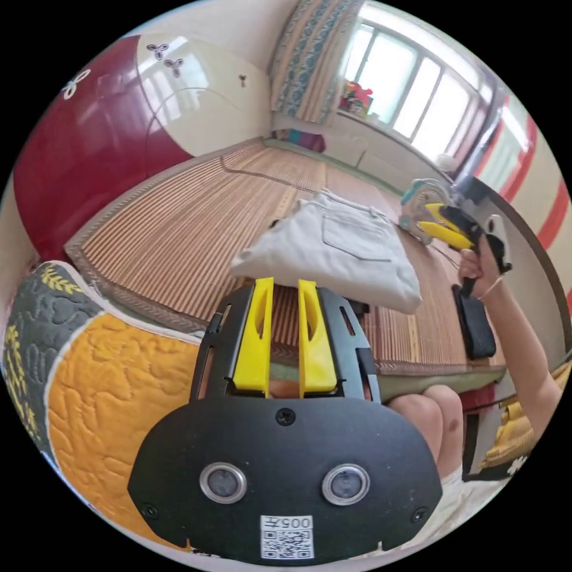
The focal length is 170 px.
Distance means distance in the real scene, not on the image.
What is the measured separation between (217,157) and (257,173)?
0.803 feet

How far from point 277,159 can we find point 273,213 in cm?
79.0

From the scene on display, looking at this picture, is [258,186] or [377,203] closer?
[258,186]

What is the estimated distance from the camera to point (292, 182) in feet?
2.64

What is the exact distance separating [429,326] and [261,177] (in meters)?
0.97

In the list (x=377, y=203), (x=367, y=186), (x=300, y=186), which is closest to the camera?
(x=300, y=186)

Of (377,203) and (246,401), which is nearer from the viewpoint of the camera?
(246,401)

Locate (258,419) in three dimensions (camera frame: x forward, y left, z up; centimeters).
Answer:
(4.6, 0.9, -4.4)

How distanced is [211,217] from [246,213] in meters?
0.12

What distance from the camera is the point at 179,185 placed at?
19.46 inches

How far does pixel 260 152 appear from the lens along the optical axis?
3.427 ft

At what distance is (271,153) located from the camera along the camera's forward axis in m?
1.08

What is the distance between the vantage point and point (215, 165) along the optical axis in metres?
0.69

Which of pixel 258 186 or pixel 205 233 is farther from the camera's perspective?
pixel 258 186

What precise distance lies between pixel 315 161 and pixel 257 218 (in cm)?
115.4

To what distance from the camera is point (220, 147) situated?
68.1 centimetres

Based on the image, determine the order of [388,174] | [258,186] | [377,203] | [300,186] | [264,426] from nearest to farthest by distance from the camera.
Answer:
1. [264,426]
2. [258,186]
3. [300,186]
4. [377,203]
5. [388,174]

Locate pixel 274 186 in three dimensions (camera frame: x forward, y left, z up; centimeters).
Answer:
(71.1, 6.0, 49.1)

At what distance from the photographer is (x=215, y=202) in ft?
1.76

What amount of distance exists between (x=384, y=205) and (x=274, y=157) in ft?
2.88

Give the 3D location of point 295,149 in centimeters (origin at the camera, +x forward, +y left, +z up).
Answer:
(129.9, -8.6, 136.3)

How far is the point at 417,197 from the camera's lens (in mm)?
705

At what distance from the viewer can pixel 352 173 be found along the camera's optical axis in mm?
1313
